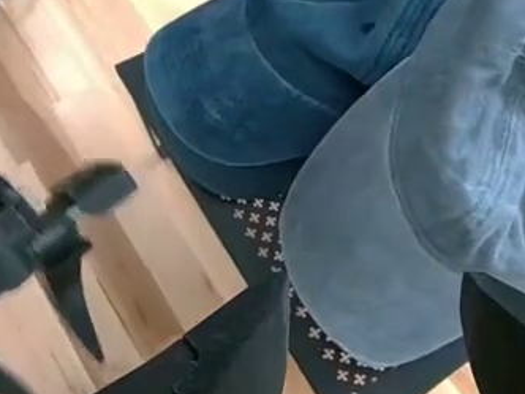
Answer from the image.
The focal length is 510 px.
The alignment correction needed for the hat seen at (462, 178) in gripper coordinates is 5 cm to the right and 2 cm down.
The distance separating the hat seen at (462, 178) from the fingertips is 16 cm.
